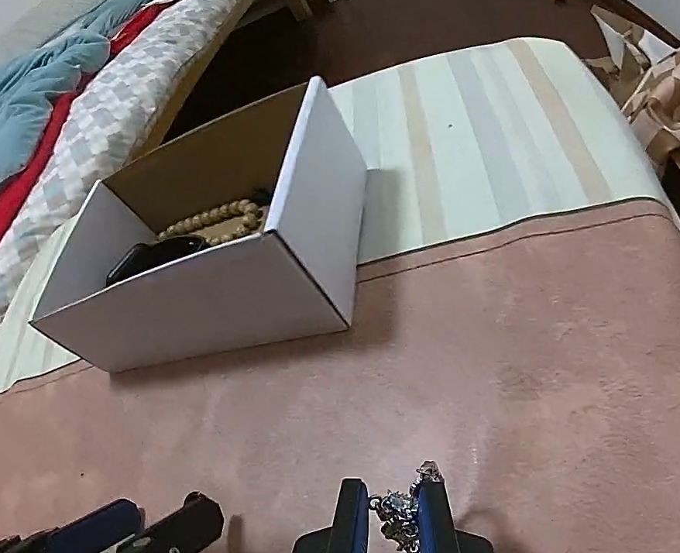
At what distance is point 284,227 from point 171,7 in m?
1.324

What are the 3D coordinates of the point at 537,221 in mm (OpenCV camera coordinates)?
(92, -29, 213)

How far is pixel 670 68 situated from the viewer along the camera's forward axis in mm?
485

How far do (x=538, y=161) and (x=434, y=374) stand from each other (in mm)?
132

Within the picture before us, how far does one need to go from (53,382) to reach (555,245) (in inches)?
13.96

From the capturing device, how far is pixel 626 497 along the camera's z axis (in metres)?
0.127

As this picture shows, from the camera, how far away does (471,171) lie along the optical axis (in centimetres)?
25.2

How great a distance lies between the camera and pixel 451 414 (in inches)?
6.88

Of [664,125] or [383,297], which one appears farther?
[664,125]

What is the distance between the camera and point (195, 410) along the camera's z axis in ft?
0.768

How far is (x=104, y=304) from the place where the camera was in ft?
0.713

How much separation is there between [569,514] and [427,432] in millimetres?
63

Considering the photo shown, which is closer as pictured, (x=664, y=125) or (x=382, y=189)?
(x=382, y=189)

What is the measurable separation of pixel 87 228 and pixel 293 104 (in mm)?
157

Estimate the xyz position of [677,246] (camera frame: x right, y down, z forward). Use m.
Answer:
(0.149, -0.021, 0.176)

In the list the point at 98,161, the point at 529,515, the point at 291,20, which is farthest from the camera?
the point at 291,20

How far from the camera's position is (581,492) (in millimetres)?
136

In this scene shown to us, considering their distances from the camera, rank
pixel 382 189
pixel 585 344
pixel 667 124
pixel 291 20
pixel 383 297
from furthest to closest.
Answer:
pixel 291 20
pixel 667 124
pixel 382 189
pixel 383 297
pixel 585 344

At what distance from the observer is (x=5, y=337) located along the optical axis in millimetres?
421

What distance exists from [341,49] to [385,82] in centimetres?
142.1

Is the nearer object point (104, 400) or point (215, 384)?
point (215, 384)

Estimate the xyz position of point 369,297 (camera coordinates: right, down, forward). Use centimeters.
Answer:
(1.4, 1.0, 22.8)

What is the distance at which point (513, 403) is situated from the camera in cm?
16.6
